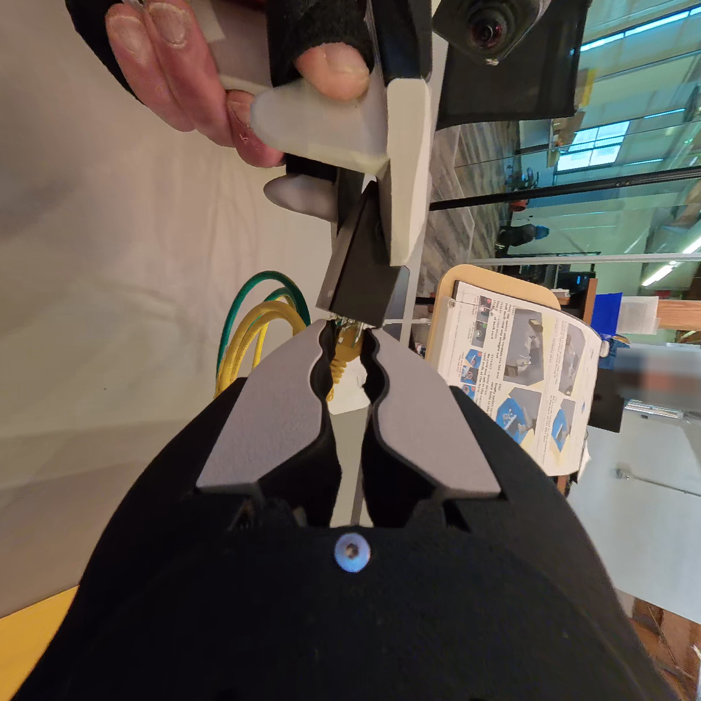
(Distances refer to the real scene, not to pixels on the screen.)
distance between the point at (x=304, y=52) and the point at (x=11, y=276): 9.2 inches
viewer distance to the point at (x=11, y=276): 7.5 inches
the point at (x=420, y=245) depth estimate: 30.5 inches
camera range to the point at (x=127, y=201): 9.4 inches
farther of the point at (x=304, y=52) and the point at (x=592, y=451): the point at (x=592, y=451)
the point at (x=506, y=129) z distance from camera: 182.7 inches
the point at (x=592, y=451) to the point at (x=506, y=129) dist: 192.8 inches
